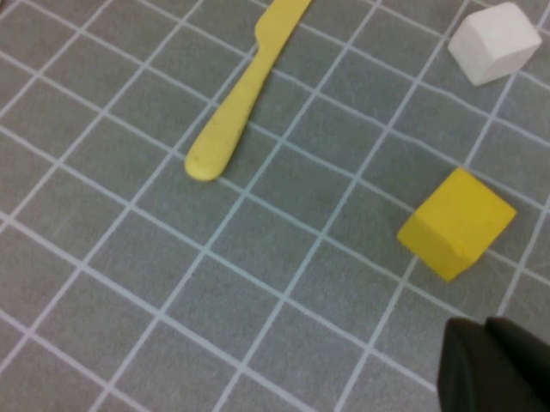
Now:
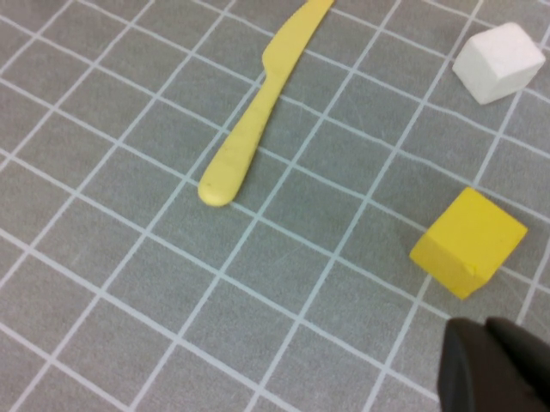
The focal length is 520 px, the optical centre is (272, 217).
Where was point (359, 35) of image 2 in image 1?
[355, 10]
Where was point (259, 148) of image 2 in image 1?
[248, 123]
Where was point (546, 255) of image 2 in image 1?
[533, 239]
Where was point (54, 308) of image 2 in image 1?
[34, 280]
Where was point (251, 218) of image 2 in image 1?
[238, 194]
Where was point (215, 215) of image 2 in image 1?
[201, 190]
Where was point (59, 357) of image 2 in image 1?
[38, 330]
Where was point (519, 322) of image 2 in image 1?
[504, 306]
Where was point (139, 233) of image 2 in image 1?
[123, 206]
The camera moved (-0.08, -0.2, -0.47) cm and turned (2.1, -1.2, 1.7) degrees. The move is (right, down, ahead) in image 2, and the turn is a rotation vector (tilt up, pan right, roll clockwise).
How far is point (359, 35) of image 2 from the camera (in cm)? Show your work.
In image 1: (355, 10)
Lens distortion: small
With the camera's turn undone = (355, 10) rotated by (-2.1, 1.2, -1.7) degrees = (359, 29)
Disparity in y = 29 − 35 = -6 px, too small to triangulate
Estimated depth ≈ 33.3 cm
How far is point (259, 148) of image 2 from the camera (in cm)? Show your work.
In image 1: (248, 123)
Lens distortion: small
With the camera's turn undone = (248, 123) rotated by (-2.1, 1.2, -1.7) degrees = (257, 143)
Disparity in y = 143 − 148 = -5 px, too small to triangulate
Estimated depth ≈ 29.8 cm
